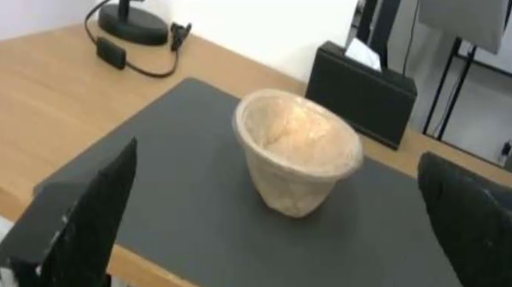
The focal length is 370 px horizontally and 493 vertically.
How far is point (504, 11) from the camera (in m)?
1.613
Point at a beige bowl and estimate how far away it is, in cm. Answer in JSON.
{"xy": [300, 147], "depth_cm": 49.9}
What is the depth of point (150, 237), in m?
0.348
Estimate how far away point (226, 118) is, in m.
0.583
